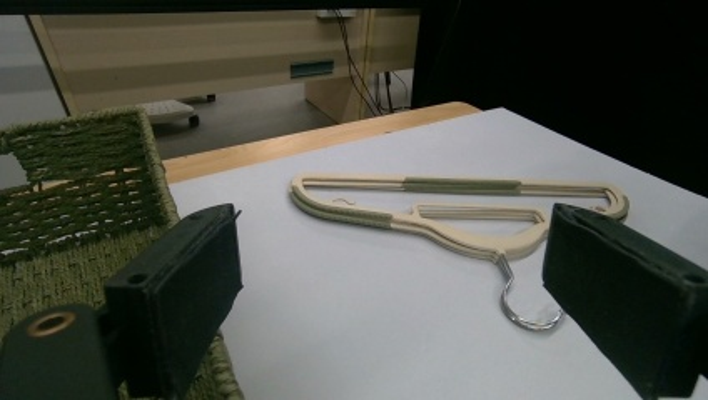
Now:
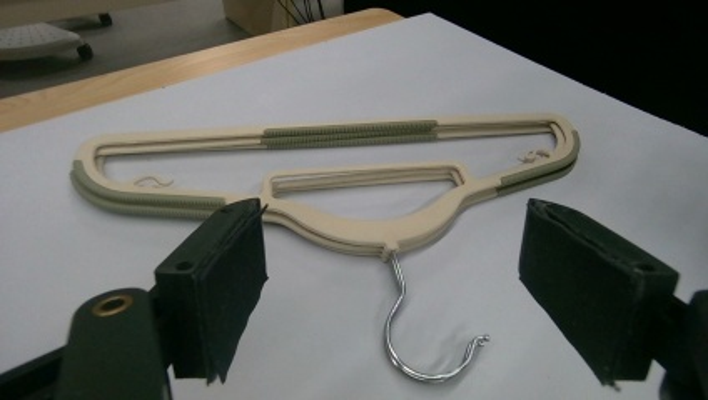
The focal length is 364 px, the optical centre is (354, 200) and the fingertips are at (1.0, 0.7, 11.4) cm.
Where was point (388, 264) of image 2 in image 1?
[497, 265]
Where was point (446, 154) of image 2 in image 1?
[529, 203]
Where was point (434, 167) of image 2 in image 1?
[523, 210]
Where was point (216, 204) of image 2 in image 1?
[387, 217]
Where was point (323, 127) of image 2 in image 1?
[443, 179]
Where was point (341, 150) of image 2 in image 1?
[455, 195]
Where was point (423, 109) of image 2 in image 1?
[508, 174]
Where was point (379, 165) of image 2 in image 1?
[484, 206]
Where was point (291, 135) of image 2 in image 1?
[422, 182]
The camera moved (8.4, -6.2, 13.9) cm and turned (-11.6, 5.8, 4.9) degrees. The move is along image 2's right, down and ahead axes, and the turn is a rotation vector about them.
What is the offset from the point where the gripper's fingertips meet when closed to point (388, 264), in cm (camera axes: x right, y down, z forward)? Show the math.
Match in image 1: (497, 265)
Lens distortion: small
Corrected for the turn = (497, 265) rotated by (11.6, -5.8, -4.9) degrees = (456, 179)
Disparity in y = 179 - 264 = -85 px
Pixels from centre = 179 - 200 = -21 px
Depth = (focal length * move down - pixels from centre * move ahead) / disparity = (364 * (-6.2) - (-21) * 13.9) / (-85) = (-2256.8 - (-291.9)) / (-85) = -1964.9 / (-85) = 23.1 cm
Right of the camera = (x - centre x) * depth / focal length = (388 - 354) * 23.1 / 364 = 2.2 cm
Down from the camera = (y - centre y) * depth / focal length = (264 - 200) * 23.1 / 364 = 4.1 cm
Offset = (right, down, depth) - fingertips = (2.2, 4.1, 23.1) - (1.0, 0.7, 11.4) = (1.2, 3.4, 11.7) cm
Between the fingers? no
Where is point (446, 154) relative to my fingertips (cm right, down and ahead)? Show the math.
Match in image 1: (529, 203)
Lens distortion: small
Corrected for the turn = (529, 203) rotated by (11.6, -5.8, -4.9) degrees = (485, 117)
Disparity in x = 485 - 446 = 39 px
Pixels from centre = 485 - 354 = 131 px
Depth = (focal length * move right - pixels from centre * move ahead) / disparity = (364 * 8.4 - 131 * 13.9) / 39 = (3057.6 - 1820.9) / 39 = 1236.7 / 39 = 31.7 cm
Right of the camera = (x - centre x) * depth / focal length = (446 - 354) * 31.7 / 364 = 8.0 cm
Down from the camera = (y - centre y) * depth / focal length = (154 - 200) * 31.7 / 364 = -4.0 cm
Offset = (right, down, depth) - fingertips = (8.0, -4.0, 31.7) - (1.0, 0.7, 11.4) = (7.0, -4.7, 20.3) cm
Between the fingers? no
